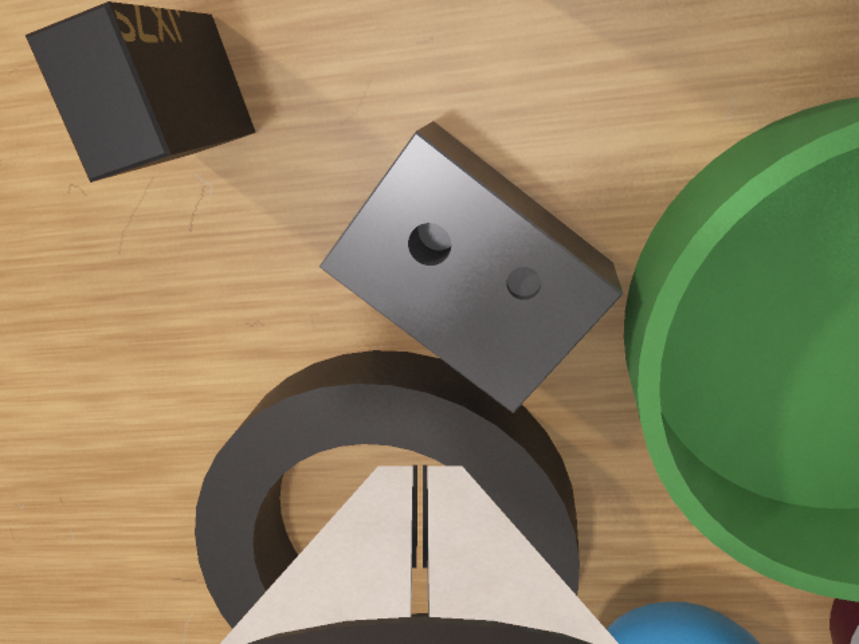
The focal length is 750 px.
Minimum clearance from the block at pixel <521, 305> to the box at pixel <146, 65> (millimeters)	36 mm
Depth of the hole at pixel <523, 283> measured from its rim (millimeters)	3 mm
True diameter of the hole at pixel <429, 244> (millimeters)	10 mm
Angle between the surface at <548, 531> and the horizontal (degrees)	0 deg
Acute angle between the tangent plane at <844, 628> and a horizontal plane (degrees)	90 deg
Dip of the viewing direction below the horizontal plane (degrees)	69 deg
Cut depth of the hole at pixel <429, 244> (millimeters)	15 mm
